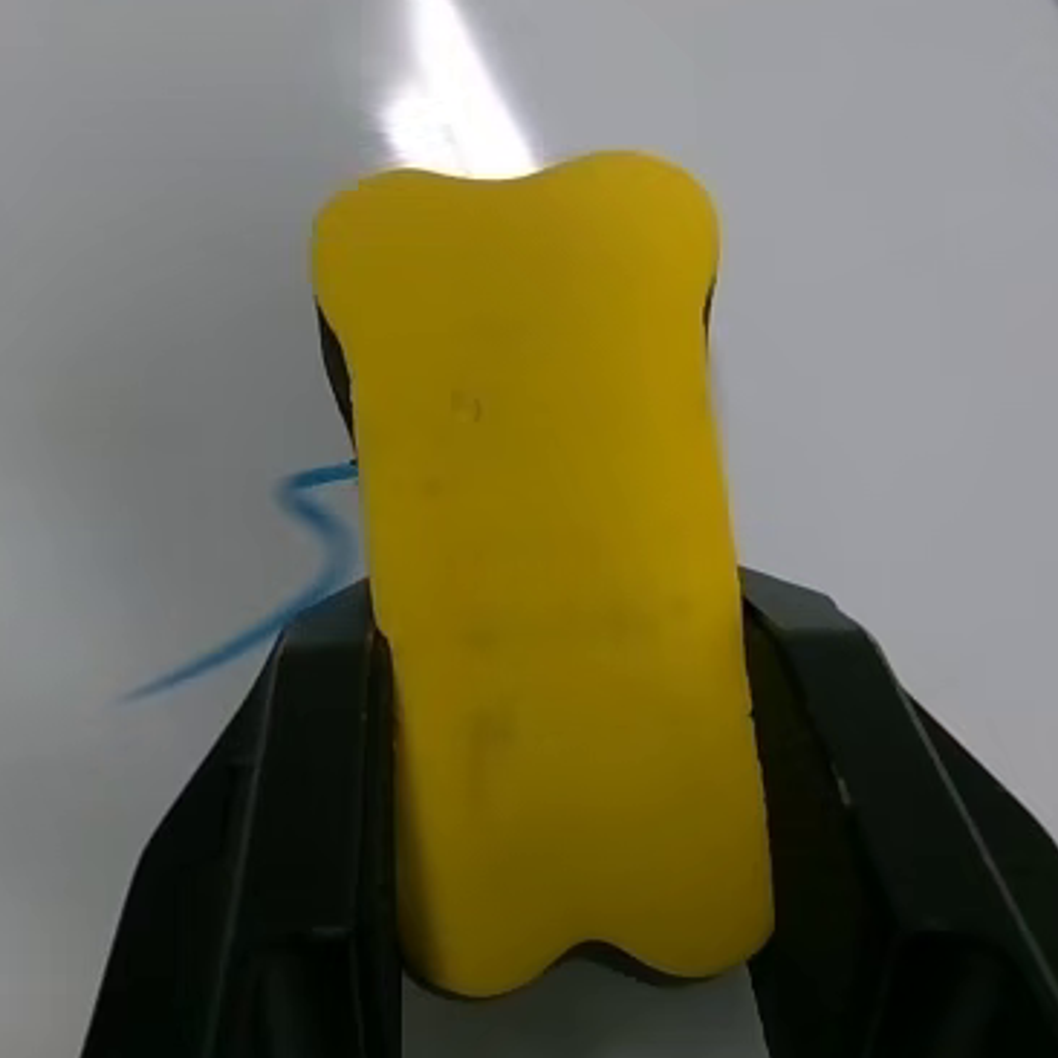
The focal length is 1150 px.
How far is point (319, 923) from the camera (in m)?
0.06
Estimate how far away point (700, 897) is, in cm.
7.5
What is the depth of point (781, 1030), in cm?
7.6
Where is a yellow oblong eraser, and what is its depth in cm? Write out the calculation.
Location: (513, 319)
Edges: (509, 179), (574, 945)
Size in the image = √((574 − 509)² + (945 − 179)²) = 769 px
Actual size ≈ 5.9 cm
Distance = focal length × actual size / size in the image = 1150 × 5.9 / 769 = 8.8 cm
